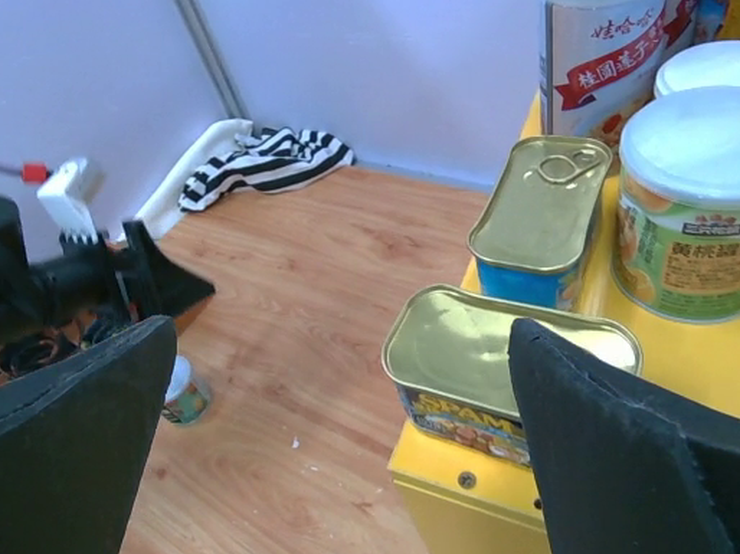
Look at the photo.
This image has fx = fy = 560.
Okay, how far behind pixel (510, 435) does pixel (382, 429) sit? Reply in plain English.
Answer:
From the camera, pixel (382, 429) is more distant than pixel (510, 435) by 43.2 cm.
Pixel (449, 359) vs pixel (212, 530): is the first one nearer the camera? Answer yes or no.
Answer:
yes
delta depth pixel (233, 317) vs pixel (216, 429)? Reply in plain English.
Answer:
The front-to-back separation from pixel (216, 429) back to pixel (233, 317) is 12.2 cm.
